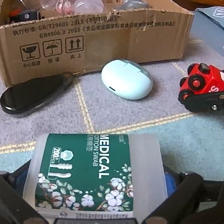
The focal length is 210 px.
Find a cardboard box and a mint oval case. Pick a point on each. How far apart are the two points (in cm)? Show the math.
Cardboard box: at (98, 39), depth ≈ 22.2 cm
Mint oval case: at (127, 83), depth ≈ 21.7 cm
Gap across the image ≈ 5.8 cm
Depth gap = 22.2 - 21.7 = 0.5 cm
Total distance = sqrt(gap across the image^2 + depth gap^2) = sqrt(5.8^2 + 0.5^2) = 5.8 cm
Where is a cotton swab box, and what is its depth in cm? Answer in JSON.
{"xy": [92, 173], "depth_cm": 11.3}
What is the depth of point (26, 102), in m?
0.201
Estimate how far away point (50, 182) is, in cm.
11.0
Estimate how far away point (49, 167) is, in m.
0.116
